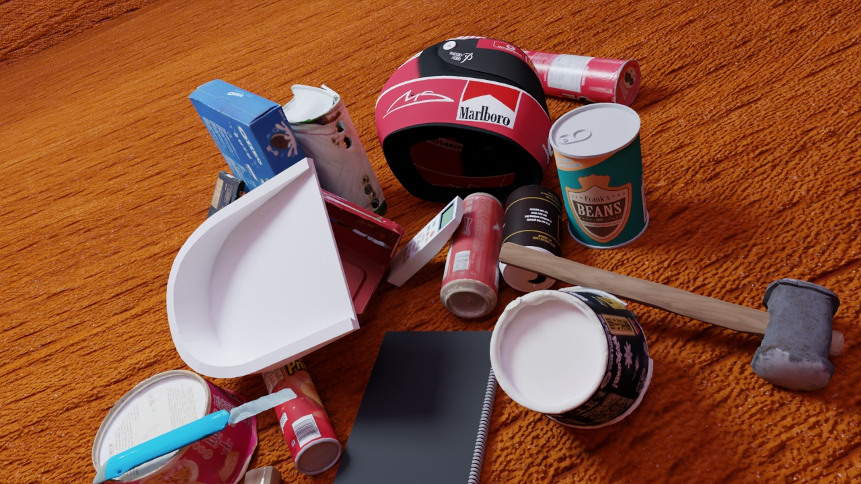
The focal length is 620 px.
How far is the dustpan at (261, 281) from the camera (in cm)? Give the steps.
Edge pixels: (229, 203), (278, 367)
True size parallel to the image plane: about 19.2 cm
Size in the image = sqrt((278 - 229)^2 + (367 - 203)^2) = 171 px
Distance = focal length * true size / size in the image = 620 * 19.2 / 171 = 69.6 cm
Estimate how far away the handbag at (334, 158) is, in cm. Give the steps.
Edge pixels: (302, 84), (364, 208)
True size parallel to the image plane: about 20.5 cm
Size in the image = sqrt((364 - 302)^2 + (208 - 84)^2) = 139 px
Distance = focal length * true size / size in the image = 620 * 20.5 / 139 = 91.4 cm
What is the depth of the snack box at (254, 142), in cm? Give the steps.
Edge pixels: (215, 79), (272, 177)
True size parallel to the image plane: about 16.6 cm
Size in the image = sqrt((272 - 215)^2 + (177 - 79)^2) = 113 px
Distance = focal length * true size / size in the image = 620 * 16.6 / 113 = 91.1 cm
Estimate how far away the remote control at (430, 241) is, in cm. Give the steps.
Edge pixels: (387, 281), (463, 209)
True size parallel to the image plane: about 13.3 cm
Size in the image = sqrt((463 - 387)^2 + (281 - 209)^2) = 105 px
Distance = focal length * true size / size in the image = 620 * 13.3 / 105 = 78.5 cm
